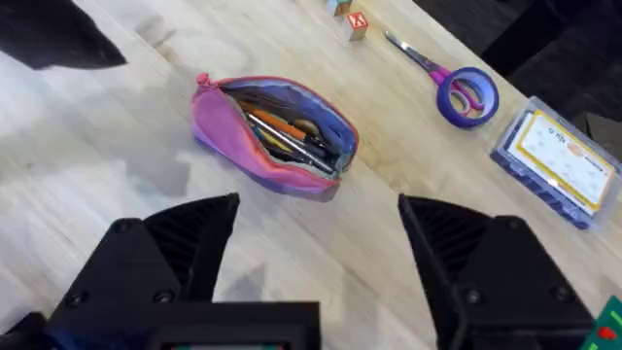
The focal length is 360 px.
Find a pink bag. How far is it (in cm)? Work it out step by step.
Pixel: (221, 129)
Edge pixels: (192, 101), (354, 155)
Apparent size = sqrt((354 - 192)**2 + (155 - 101)**2) = 171 px
True size ~ 22.2 cm
Distance from the camera = focal length * true size / apparent size = 360 * 22.2 / 171 = 46.7 cm
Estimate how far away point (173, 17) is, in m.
0.545
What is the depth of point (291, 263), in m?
0.467
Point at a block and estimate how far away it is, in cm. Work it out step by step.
Pixel: (355, 24)
Edge pixels: (343, 28), (367, 24)
Apparent size = sqrt((367 - 343)**2 + (28 - 24)**2) = 24 px
True size ~ 4.0 cm
Distance from the camera = focal length * true size / apparent size = 360 * 4.0 / 24 = 60.0 cm
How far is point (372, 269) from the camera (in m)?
0.486
